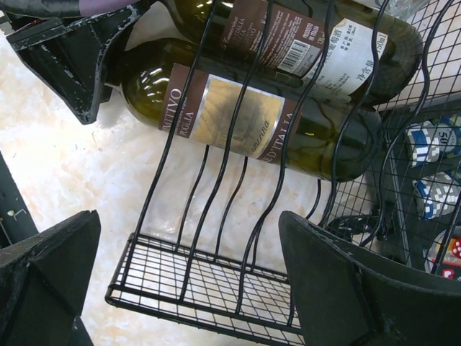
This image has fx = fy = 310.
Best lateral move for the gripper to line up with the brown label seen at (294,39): right.
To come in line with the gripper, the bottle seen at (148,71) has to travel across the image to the right.
